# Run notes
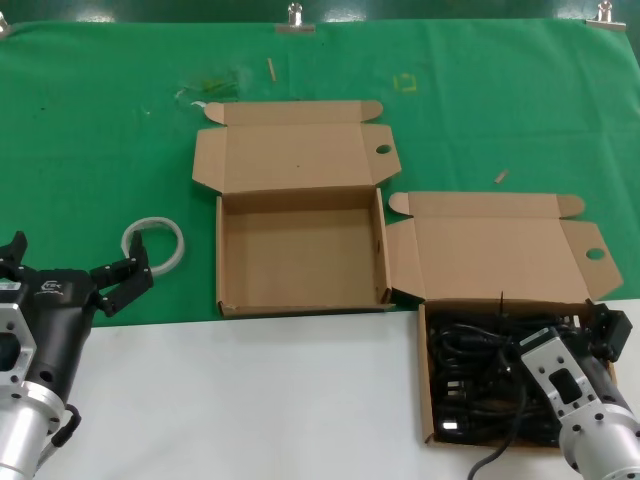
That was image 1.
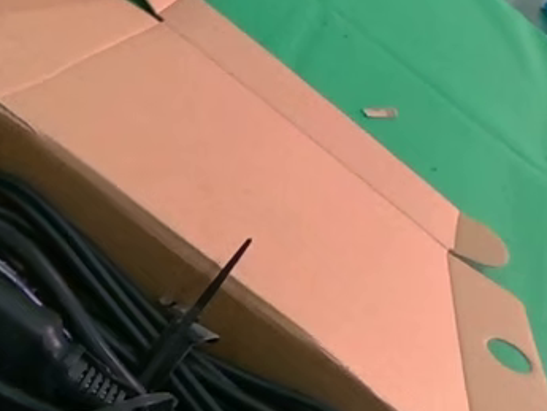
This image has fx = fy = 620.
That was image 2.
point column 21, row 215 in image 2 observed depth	22.3 cm
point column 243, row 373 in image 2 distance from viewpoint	23.6 cm
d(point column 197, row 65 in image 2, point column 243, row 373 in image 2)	19.1 cm
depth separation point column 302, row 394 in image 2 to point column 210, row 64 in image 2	13.0 cm
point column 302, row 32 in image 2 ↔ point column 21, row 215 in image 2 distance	28.7 cm
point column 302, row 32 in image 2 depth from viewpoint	45.3 cm
